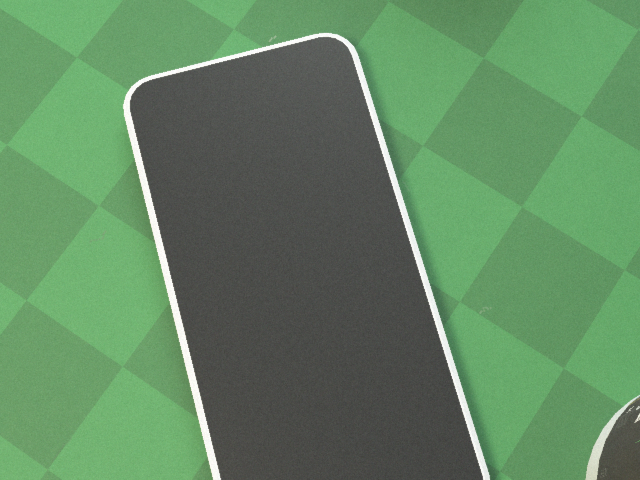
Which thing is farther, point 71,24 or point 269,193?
point 71,24

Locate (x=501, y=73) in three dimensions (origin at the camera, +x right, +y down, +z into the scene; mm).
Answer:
(56, -51, 356)

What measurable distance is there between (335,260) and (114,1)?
11.1 centimetres

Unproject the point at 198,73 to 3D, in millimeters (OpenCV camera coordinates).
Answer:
(-36, -50, 348)

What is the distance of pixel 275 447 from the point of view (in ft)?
1.04

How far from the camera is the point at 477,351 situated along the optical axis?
13.05 inches

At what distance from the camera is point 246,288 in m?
0.33

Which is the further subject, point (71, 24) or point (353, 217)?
point (71, 24)

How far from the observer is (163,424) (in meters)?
0.33

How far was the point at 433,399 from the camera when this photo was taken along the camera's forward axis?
0.32m

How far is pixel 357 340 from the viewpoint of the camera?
0.32 meters

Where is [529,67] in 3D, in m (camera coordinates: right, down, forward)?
(0.064, -0.053, 0.357)

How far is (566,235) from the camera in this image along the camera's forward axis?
34.1 centimetres

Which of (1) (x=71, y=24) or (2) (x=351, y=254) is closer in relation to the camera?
(2) (x=351, y=254)

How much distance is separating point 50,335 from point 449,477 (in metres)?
0.12

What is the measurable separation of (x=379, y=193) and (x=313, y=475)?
82mm

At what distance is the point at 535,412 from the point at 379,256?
62 mm

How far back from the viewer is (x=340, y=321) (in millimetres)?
326

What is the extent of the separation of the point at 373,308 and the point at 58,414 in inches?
3.67

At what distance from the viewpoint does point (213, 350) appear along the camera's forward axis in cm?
32.4

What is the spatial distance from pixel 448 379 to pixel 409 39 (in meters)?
0.11
